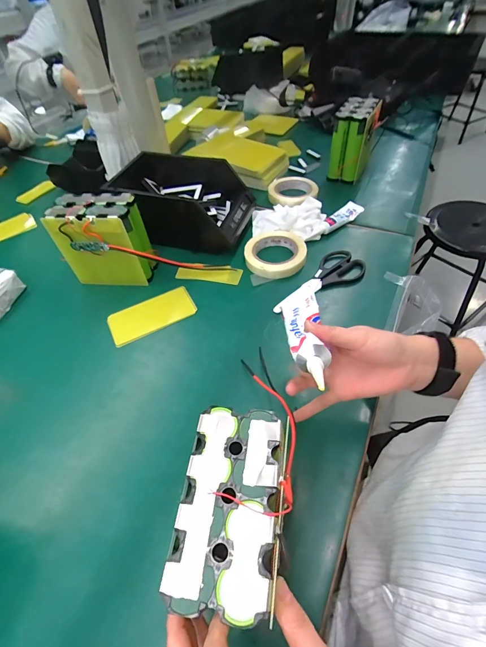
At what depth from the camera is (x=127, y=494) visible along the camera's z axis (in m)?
0.370

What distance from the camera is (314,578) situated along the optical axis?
0.317 meters

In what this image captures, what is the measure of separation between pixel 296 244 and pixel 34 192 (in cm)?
67.8

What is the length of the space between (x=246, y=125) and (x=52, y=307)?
0.828 m

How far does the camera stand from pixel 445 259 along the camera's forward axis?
148.6 centimetres

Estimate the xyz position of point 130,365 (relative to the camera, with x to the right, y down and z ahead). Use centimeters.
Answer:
(-17.1, 6.4, 48.6)

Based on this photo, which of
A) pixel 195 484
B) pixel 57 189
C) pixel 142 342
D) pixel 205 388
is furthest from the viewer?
pixel 57 189

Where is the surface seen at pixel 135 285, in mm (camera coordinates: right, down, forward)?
(-198, -70, 592)

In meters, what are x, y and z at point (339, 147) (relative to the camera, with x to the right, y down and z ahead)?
(0.220, -0.402, 0.730)

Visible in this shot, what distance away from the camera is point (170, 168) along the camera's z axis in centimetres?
67.3

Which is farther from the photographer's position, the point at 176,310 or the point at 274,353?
the point at 176,310

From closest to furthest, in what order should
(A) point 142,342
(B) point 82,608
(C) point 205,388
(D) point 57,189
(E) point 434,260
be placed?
(B) point 82,608 < (C) point 205,388 < (A) point 142,342 < (D) point 57,189 < (E) point 434,260

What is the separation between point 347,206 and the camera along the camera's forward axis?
682mm

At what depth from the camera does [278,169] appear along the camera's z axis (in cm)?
82.7

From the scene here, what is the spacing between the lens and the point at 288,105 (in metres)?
1.099

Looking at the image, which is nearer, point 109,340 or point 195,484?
point 195,484

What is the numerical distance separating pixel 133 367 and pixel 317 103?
1.084m

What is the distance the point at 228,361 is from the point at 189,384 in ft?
0.219

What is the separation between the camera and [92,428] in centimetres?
42.3

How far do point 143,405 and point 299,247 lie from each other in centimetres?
38.9

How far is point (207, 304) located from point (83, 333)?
20.9 centimetres

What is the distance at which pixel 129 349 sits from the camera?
0.504 metres

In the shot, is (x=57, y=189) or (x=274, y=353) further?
(x=57, y=189)
